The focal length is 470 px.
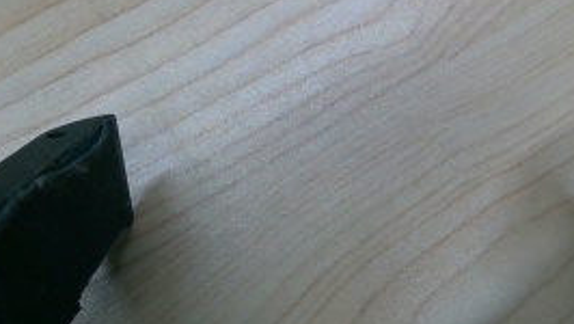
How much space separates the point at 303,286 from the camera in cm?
9.1

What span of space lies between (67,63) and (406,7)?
0.081 meters

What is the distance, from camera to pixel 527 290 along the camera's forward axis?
0.286ft

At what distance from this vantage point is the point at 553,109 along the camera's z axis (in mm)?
100

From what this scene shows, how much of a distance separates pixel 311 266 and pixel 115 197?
38 mm

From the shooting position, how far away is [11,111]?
10.9 centimetres

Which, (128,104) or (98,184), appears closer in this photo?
(98,184)

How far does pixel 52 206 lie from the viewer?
0.067 meters

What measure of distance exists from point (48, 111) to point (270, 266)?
6.1 cm

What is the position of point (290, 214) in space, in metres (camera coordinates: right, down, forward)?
(0.001, 0.011, 0.096)

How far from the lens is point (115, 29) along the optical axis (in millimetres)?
115

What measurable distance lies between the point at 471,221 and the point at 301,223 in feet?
0.113

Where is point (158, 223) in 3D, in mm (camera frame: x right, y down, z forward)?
(-26, 12, 97)

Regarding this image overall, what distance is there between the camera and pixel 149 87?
0.108 m

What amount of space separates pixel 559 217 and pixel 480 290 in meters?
0.023

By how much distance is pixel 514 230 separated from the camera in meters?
0.091

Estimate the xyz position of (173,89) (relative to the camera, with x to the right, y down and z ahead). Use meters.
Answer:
(-0.025, -0.016, 0.108)

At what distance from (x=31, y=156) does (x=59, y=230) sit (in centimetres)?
1.2

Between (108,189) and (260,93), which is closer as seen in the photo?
(108,189)

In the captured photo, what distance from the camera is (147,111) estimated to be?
106 mm

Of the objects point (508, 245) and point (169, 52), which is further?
point (169, 52)
